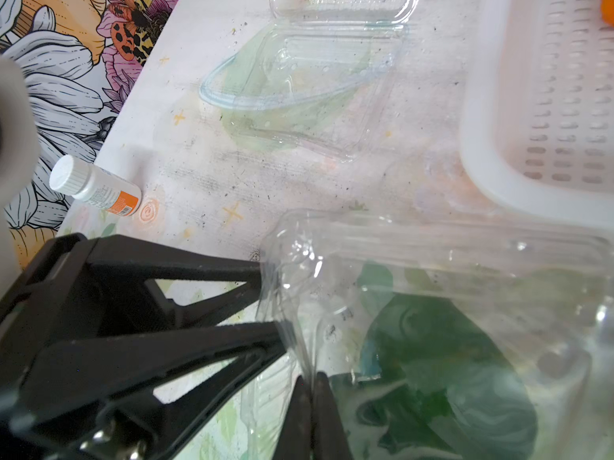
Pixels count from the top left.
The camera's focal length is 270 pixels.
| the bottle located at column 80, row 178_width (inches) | 1.6 |
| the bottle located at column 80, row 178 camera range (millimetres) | 288 |
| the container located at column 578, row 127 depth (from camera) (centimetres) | 18.8 |
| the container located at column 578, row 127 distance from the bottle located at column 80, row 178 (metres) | 0.450 |
